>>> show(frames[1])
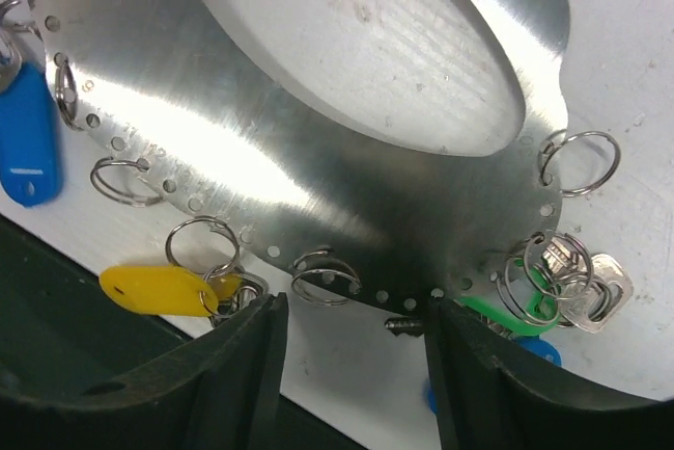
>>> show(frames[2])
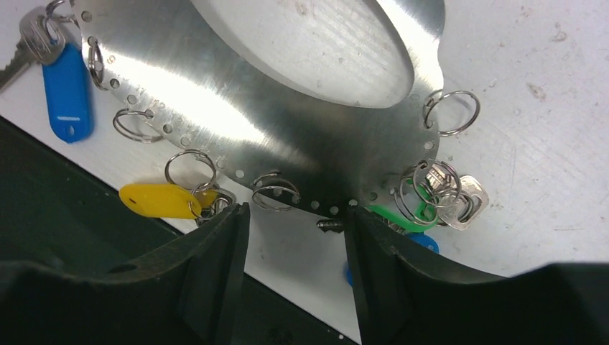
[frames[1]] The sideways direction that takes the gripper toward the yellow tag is left.
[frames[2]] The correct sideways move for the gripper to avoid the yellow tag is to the right.
